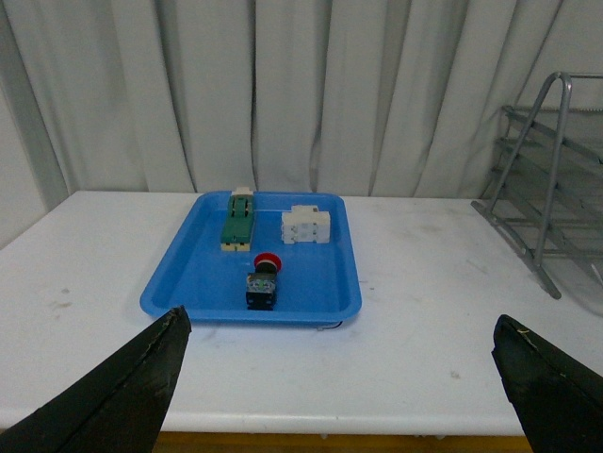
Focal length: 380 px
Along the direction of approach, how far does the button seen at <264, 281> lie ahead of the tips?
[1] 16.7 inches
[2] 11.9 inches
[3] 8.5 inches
2
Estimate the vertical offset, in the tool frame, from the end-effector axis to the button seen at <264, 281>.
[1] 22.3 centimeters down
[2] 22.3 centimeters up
1
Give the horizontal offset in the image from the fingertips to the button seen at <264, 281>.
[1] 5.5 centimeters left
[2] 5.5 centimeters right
1
